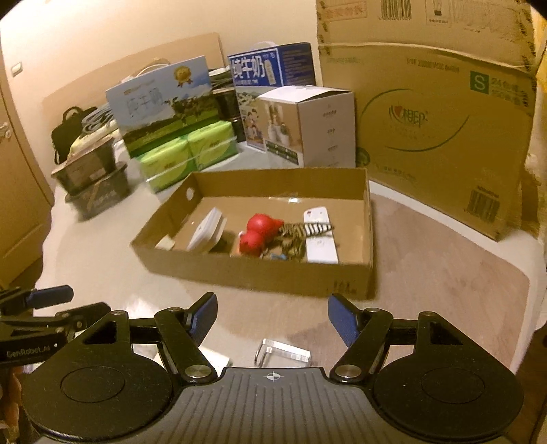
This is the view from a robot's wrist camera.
Prompt: Which is farther from the spot the photo was taken from, point x=372, y=164 or point x=263, y=255?
Response: Ranking point x=372, y=164 and point x=263, y=255 by depth, the farther comes out as point x=372, y=164.

Prompt: Point x=392, y=201 is it farther from camera than point x=388, y=377?
Response: Yes.

Prompt: Relative to the camera, is point x=163, y=233 farther off than point x=455, y=165?
Response: Yes.

Prompt: Estimate depth: point x=346, y=109.
Response: The distance between the lens and point x=346, y=109 is 15.6 inches.

Prompt: Length of the straight line joining point x=263, y=255 and point x=372, y=164?
Response: The vector from point x=263, y=255 to point x=372, y=164 has a length of 11.0 inches.

Prompt: Calculate the distance from point x=388, y=377 to point x=163, y=233.
Response: Point x=163, y=233 lies at a distance from point x=388, y=377 of about 16.4 inches.

